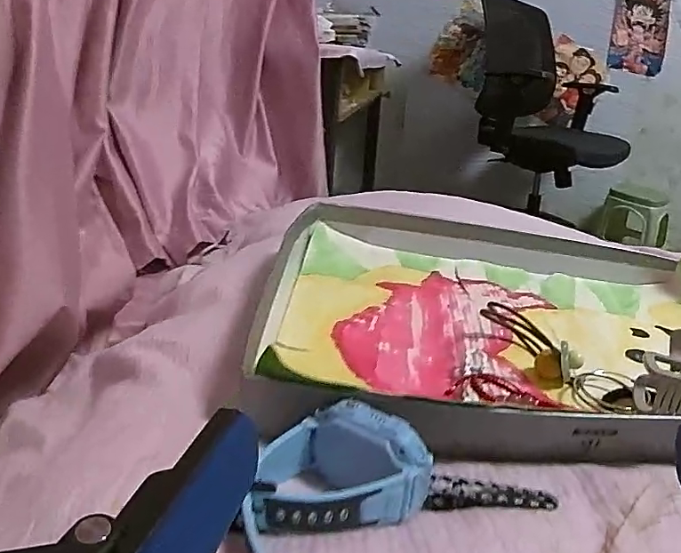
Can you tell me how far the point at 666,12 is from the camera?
178.9cm

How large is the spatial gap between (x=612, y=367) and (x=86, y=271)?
45.6 centimetres

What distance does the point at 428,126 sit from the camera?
2.162 metres

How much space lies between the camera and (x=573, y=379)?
0.303m

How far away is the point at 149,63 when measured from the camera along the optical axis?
0.838 meters

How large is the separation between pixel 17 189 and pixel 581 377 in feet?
1.313

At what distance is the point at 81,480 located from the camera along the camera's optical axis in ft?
0.662

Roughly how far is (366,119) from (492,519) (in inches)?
82.06

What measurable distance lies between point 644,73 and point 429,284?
2.086m

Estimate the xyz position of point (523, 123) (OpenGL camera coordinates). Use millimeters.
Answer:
(703, 609, -2013)

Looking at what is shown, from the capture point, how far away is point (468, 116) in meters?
2.123

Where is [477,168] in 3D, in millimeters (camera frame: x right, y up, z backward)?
(561, 449, -2191)

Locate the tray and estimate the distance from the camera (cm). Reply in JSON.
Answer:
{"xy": [528, 437], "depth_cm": 23.1}

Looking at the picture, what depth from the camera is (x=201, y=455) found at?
9.4 cm

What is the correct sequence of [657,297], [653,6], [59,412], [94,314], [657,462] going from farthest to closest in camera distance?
[653,6], [94,314], [657,297], [59,412], [657,462]

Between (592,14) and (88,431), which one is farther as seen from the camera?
(592,14)

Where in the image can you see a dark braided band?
[492,495]

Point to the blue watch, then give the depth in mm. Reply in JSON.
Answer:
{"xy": [334, 464], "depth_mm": 217}

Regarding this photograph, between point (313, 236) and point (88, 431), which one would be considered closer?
point (88, 431)

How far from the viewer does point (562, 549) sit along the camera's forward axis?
0.177 meters
